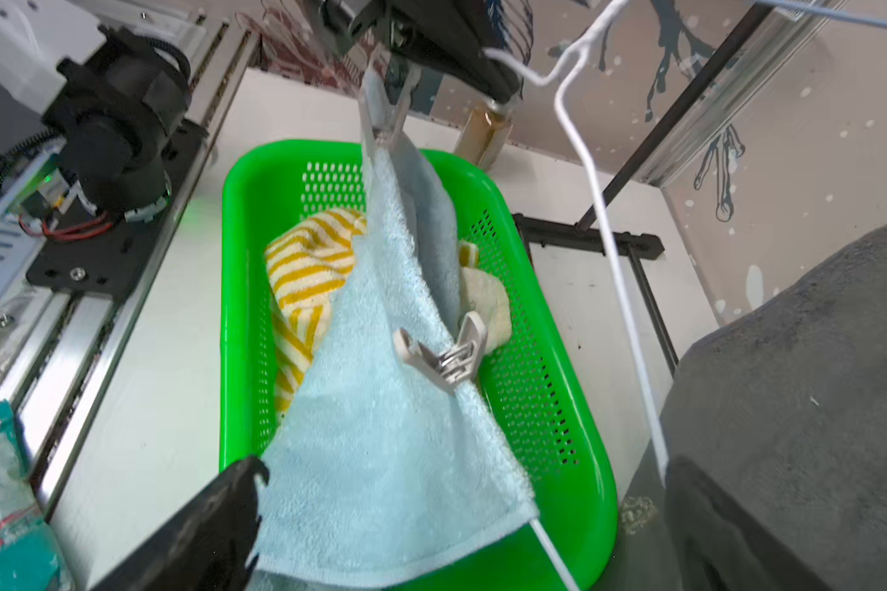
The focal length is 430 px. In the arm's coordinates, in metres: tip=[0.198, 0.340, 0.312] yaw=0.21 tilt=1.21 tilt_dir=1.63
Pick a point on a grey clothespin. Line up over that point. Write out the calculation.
Grey clothespin: at (446, 362)
Going straight down, the gripper lands at: (336, 566)
Gap right in the image ≈ 0.023 m
Gap up in the image ≈ 0.065 m
Image right, in the arm's axes = (cos(yaw), sin(yaw)) = (cos(0.21), sin(0.21)) = (0.978, 0.208)
Image up, in the arm's axes = (-sin(yaw), cos(yaw)) = (-0.208, 0.978)
Move = gap right × image right + gap up × image up = 0.023 × (0.978, 0.208) + 0.065 × (-0.208, 0.978) = (0.009, 0.068) m
Target = tip + move = (0.198, 0.340) + (0.009, 0.068) = (0.207, 0.408) m
Length of the move = √(0.009² + 0.068²) = 0.069 m
Lined up before the move (within 0.02 m)? 0.069 ≥ 0.02, so no
